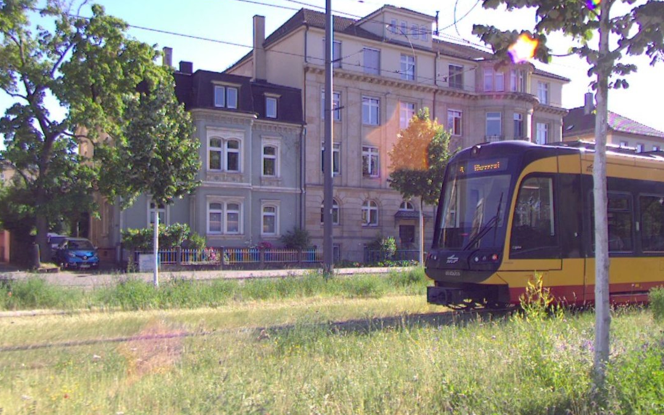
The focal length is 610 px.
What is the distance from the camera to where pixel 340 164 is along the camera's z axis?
44.6m

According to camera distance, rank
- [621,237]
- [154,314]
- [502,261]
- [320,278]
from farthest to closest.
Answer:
[320,278] > [621,237] > [502,261] > [154,314]

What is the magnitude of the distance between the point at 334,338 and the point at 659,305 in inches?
267

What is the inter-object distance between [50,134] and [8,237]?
15497 millimetres

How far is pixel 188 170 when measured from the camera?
17.7 m

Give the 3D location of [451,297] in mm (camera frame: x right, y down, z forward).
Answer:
(2453, 1785, 12568)

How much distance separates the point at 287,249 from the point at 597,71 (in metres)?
33.3

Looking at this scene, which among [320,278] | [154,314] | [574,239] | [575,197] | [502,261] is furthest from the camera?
[320,278]

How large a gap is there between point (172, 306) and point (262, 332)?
362cm

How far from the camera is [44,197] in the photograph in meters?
30.8

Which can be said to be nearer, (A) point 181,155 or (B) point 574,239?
(B) point 574,239

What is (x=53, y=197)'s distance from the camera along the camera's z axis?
29.2 metres

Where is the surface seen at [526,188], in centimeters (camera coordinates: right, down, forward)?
(358, -34, 1138)

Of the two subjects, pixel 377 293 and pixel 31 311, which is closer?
pixel 31 311

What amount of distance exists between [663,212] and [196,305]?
34.3ft

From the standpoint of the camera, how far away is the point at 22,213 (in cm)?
3439

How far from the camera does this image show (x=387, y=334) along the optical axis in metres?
8.27

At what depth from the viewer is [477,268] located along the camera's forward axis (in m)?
11.0

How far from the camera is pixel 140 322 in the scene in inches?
387

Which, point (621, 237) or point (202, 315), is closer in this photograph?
point (202, 315)

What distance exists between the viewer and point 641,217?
14.2 m

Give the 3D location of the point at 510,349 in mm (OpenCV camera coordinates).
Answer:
(1962, 1505, 6708)

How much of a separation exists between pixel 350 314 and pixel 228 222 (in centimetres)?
2813
